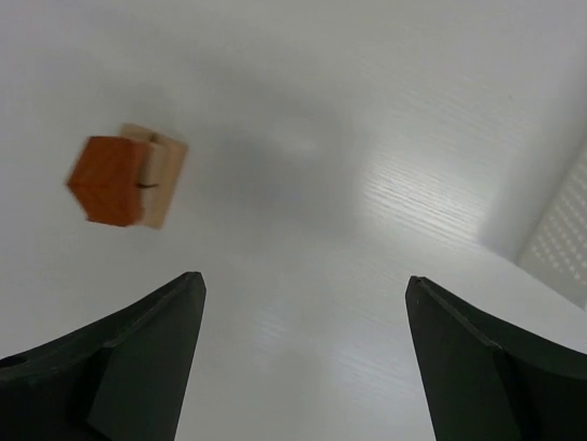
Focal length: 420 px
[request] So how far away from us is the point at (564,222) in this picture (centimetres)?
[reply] 30.9cm
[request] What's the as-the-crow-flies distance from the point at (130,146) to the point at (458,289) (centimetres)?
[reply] 28.4cm
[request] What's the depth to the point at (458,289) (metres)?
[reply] 0.360m
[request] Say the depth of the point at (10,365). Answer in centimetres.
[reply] 7.4cm
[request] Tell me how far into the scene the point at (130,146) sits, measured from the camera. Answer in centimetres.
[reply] 28.6cm
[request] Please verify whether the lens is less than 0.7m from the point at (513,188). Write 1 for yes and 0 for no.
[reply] 1
